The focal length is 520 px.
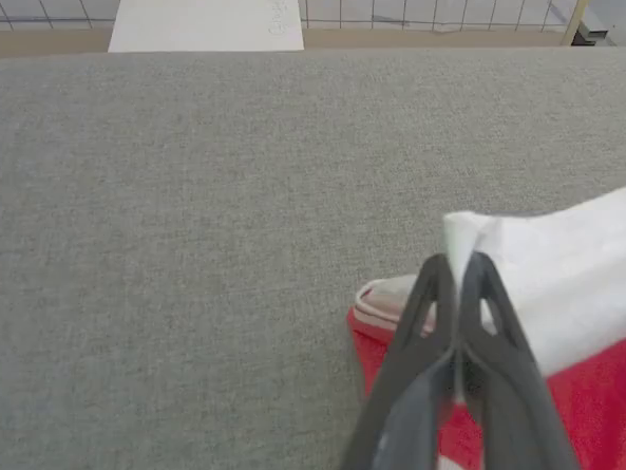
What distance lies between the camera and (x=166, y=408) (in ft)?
0.59

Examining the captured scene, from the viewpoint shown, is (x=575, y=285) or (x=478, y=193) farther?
(x=478, y=193)

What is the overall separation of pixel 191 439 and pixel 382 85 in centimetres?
20.2

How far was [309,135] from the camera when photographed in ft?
0.85

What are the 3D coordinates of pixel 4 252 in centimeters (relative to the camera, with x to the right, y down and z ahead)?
(-11.4, 0.7, 22.4)

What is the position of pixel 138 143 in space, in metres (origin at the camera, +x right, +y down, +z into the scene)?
(-0.077, -0.042, 0.260)

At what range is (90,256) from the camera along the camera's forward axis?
0.22 m

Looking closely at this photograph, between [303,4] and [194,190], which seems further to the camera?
[303,4]

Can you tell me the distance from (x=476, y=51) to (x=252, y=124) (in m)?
0.15

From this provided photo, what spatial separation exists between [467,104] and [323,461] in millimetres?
197

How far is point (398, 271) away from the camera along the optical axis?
204 millimetres

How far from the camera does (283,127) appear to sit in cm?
26.3

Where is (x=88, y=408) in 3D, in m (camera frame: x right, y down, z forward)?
(-0.070, 0.055, 0.183)

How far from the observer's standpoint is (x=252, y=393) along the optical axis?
180 millimetres

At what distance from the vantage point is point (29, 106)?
0.932 feet

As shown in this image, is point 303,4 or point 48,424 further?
point 303,4

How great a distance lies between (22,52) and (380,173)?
0.78 metres

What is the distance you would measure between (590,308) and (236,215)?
0.15 metres

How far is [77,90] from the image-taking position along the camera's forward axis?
0.29 metres

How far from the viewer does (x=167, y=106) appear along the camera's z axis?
0.912 feet

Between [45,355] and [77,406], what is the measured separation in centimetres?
2.3

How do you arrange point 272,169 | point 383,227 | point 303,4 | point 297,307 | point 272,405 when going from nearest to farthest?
point 272,405 < point 297,307 < point 383,227 < point 272,169 < point 303,4

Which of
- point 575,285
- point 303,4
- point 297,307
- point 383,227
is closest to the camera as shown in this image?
point 575,285
